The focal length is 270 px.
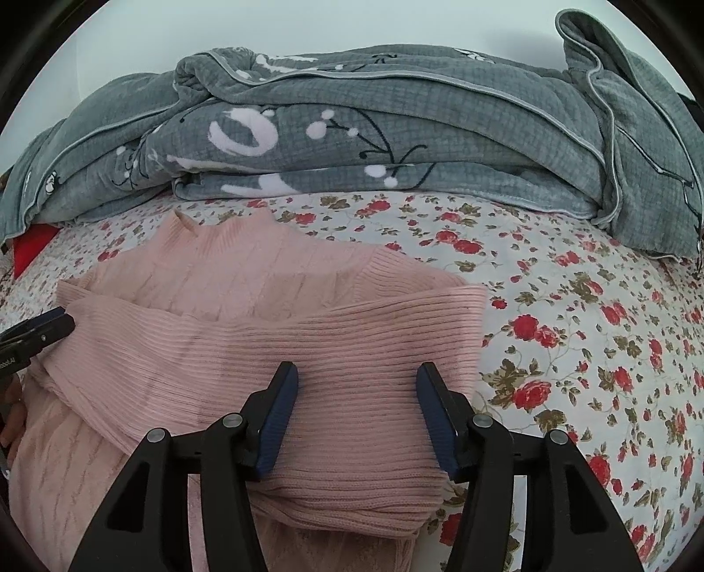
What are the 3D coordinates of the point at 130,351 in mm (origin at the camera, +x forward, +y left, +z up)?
(127, 145, -33)

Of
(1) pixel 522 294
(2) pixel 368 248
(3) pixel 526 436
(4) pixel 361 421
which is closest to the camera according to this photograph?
(3) pixel 526 436

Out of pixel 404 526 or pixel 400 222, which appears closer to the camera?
pixel 404 526

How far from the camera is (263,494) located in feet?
0.27

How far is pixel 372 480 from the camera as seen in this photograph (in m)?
0.09

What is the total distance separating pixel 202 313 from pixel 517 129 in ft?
1.08

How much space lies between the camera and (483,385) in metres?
0.12

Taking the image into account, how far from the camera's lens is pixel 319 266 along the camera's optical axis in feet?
0.61

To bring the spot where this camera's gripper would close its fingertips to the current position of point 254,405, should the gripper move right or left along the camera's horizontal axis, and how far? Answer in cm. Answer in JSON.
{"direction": "left", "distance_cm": 3.6}

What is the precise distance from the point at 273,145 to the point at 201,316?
209 millimetres

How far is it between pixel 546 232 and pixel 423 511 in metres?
0.27

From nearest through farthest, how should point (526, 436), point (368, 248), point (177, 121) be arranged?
point (526, 436) → point (368, 248) → point (177, 121)

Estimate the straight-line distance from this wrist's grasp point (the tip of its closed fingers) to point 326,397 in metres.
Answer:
0.02

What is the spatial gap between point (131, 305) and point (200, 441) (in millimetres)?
155

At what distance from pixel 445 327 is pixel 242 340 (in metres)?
0.10

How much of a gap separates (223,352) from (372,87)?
278mm

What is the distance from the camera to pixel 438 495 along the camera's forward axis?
0.08 m

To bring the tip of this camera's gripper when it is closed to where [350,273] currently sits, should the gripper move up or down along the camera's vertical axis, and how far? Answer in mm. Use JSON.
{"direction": "up", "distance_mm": 54}

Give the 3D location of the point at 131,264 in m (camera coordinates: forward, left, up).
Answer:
(0.208, 0.234, 0.037)

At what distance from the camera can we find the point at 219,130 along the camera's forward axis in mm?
248

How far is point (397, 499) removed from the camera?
79 mm

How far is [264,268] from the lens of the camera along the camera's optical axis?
0.630 feet

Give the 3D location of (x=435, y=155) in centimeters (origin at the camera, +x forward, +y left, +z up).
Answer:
(25.1, -8.4, 15.3)

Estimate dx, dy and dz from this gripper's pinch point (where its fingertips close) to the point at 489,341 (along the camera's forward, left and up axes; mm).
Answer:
(10, -74, 13)

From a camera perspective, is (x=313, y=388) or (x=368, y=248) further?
(x=368, y=248)

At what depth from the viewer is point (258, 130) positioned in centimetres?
25.1

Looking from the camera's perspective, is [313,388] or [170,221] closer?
[313,388]
